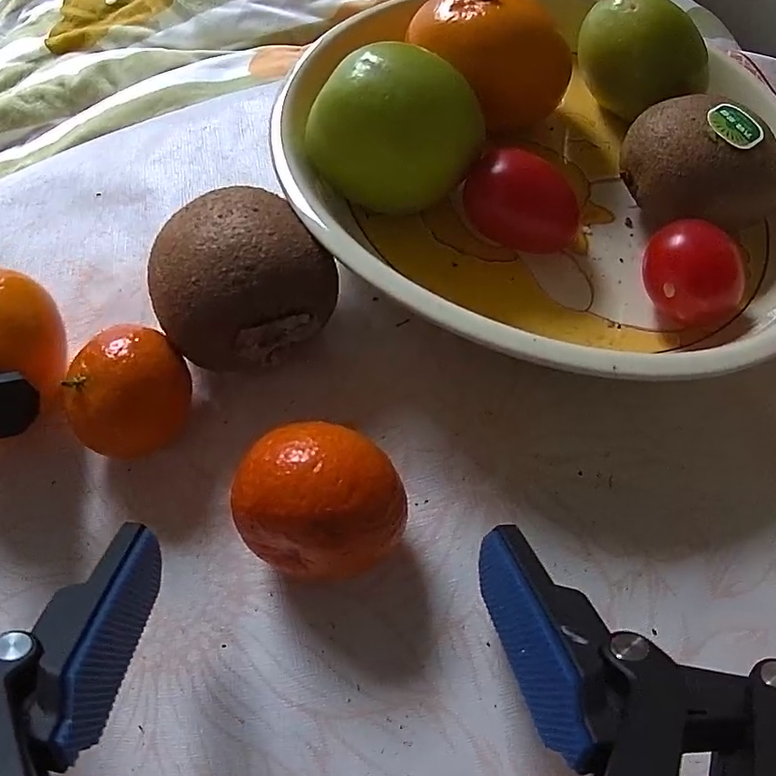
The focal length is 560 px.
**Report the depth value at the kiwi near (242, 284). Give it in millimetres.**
roughly 136 millimetres

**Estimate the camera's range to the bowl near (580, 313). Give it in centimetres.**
roughly 14.7 centimetres

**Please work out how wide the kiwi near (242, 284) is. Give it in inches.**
roughly 1.8 inches

